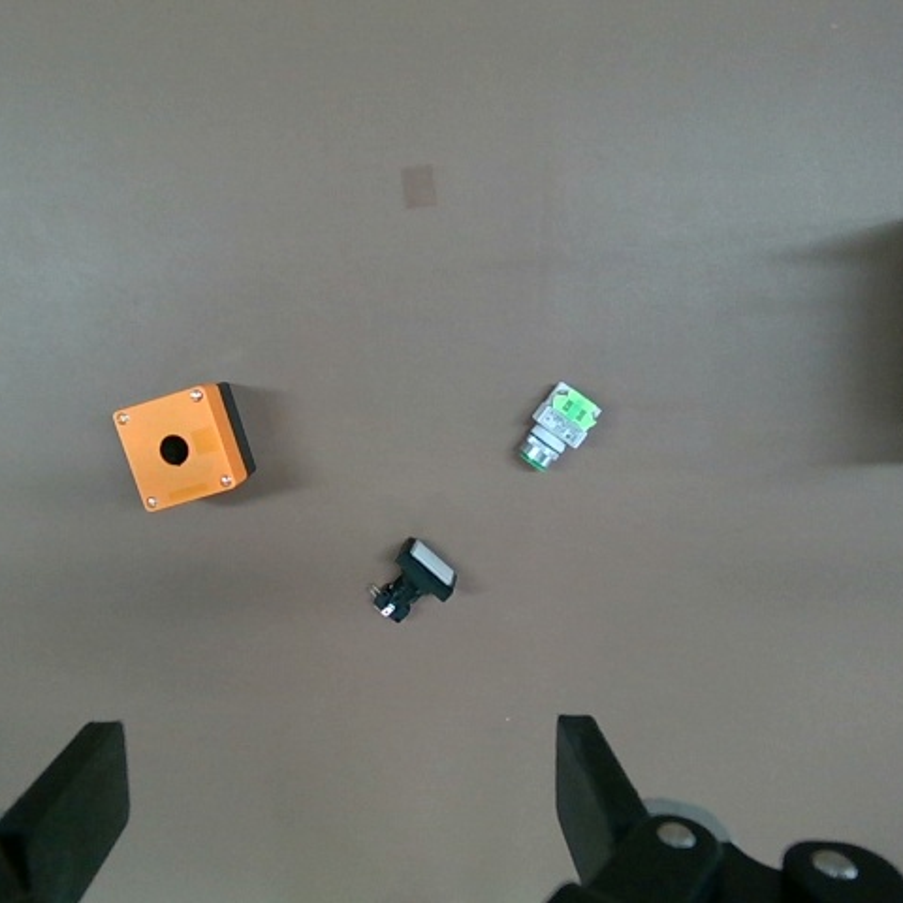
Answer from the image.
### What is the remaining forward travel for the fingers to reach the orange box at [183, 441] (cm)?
Roughly 37.2 cm.

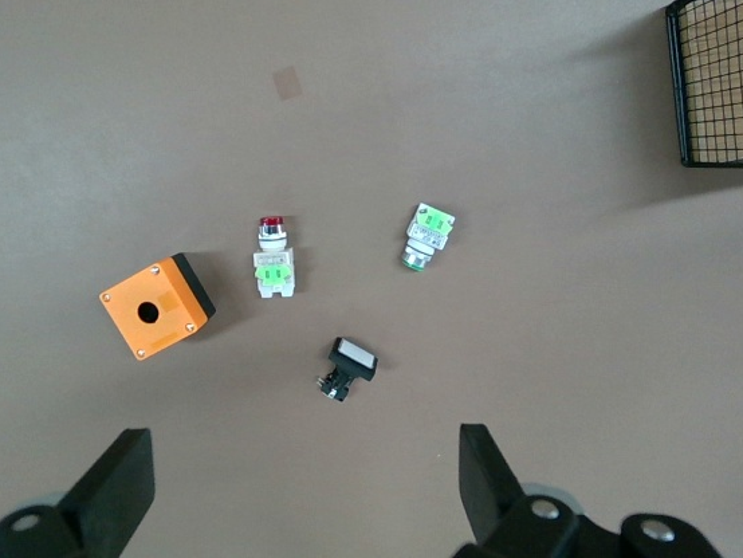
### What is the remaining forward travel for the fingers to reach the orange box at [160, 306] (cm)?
Roughly 33.5 cm.

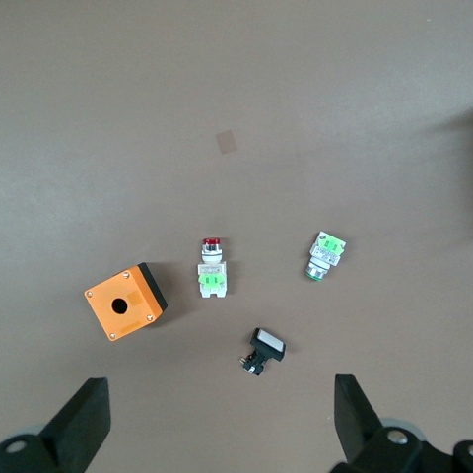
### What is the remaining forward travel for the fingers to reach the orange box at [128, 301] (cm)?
Roughly 33.5 cm.

